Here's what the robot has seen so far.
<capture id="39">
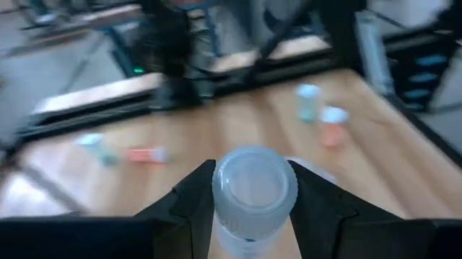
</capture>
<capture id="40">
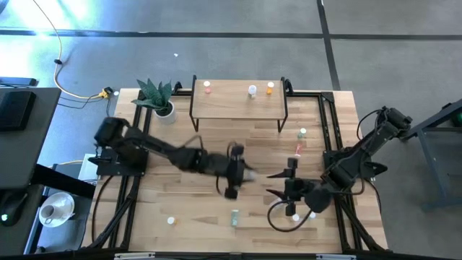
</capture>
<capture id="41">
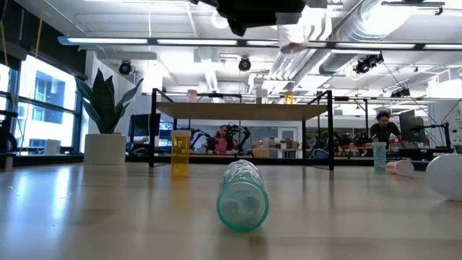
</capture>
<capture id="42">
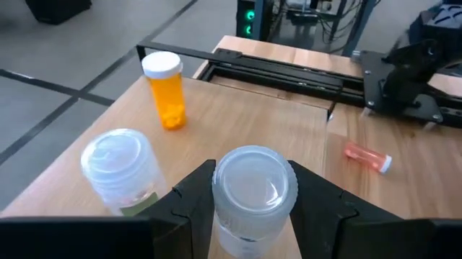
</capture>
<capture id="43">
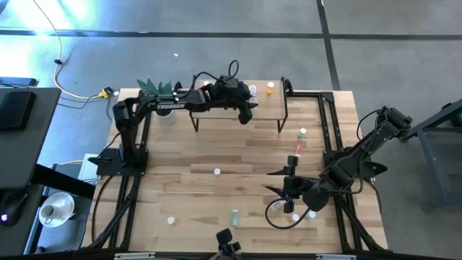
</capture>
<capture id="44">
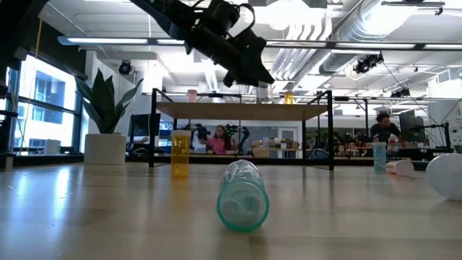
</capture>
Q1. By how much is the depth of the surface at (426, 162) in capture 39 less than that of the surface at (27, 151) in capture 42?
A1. 97.5 cm

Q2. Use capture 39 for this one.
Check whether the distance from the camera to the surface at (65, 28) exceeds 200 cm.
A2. yes

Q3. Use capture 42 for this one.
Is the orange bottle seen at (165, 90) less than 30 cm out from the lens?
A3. yes

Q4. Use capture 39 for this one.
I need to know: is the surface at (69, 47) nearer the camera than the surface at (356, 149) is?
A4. no

